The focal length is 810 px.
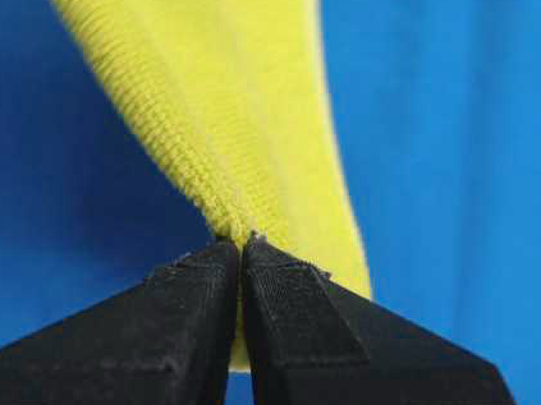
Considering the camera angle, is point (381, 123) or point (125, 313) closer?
point (125, 313)

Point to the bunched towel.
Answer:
(207,72)

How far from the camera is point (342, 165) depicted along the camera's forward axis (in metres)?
0.284

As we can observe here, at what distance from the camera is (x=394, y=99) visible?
0.952 ft

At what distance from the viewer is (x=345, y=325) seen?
96 mm

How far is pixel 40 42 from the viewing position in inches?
10.74

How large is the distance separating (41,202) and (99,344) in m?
0.191

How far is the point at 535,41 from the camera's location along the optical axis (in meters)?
0.300

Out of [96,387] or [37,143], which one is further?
[37,143]

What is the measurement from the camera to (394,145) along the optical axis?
288mm

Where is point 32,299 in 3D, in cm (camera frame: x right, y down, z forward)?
(-7.7, 3.1, 26.0)

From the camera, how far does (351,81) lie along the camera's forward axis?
0.946 feet

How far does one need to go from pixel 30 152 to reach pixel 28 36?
40 millimetres

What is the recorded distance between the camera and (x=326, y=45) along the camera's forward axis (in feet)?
0.945

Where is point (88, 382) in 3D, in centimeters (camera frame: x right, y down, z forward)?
(-1.7, 1.7, 7.5)

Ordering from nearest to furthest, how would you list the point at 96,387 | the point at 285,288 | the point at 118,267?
the point at 96,387 → the point at 285,288 → the point at 118,267

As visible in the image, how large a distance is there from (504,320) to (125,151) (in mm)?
142

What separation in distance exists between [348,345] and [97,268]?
0.622ft
